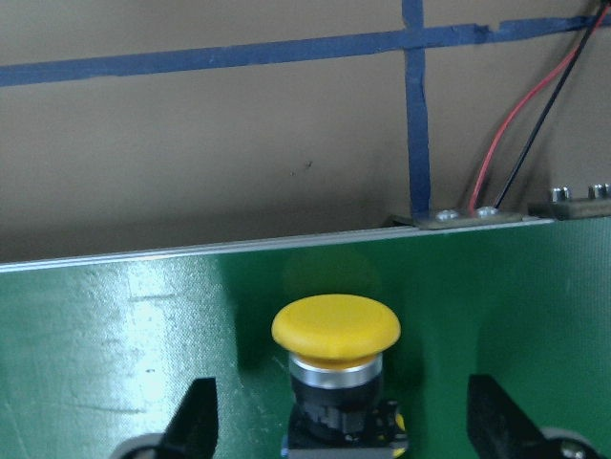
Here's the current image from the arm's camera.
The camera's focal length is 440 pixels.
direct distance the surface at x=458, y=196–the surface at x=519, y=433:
0.134 m
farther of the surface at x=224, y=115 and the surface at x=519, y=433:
the surface at x=224, y=115
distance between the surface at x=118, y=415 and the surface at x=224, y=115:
0.144 m
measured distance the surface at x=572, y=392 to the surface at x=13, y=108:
0.286 m
